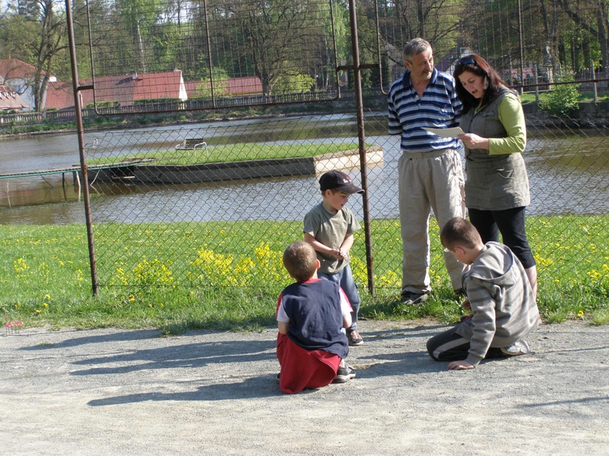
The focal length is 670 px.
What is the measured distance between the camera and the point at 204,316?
571cm

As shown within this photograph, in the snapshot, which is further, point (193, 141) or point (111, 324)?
point (193, 141)

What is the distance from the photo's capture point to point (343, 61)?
23.0 feet

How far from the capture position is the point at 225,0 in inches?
257

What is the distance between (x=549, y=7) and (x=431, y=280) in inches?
103

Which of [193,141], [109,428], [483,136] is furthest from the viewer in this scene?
[193,141]

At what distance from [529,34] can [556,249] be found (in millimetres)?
2803

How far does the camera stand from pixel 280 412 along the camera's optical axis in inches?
145

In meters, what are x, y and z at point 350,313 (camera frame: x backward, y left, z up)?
(-4.72, -0.33, -0.60)

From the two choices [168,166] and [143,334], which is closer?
[143,334]

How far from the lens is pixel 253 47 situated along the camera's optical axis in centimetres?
652

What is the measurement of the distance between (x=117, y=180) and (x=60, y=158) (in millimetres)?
12314

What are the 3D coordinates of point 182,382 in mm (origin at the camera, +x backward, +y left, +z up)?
(-4344, 789, -995)

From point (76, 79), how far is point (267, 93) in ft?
5.96

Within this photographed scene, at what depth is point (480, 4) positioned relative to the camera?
602 cm

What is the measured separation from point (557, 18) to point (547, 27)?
0.13 metres

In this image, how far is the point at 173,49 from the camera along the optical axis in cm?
661

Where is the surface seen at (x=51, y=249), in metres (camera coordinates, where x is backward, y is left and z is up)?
(-11.38, 4.27, -0.36)

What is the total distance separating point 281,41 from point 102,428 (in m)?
4.07

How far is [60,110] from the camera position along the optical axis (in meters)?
73.6

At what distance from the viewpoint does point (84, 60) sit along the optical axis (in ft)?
38.0

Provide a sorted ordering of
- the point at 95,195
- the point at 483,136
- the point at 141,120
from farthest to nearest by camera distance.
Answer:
the point at 95,195 → the point at 141,120 → the point at 483,136

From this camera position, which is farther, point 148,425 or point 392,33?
point 392,33
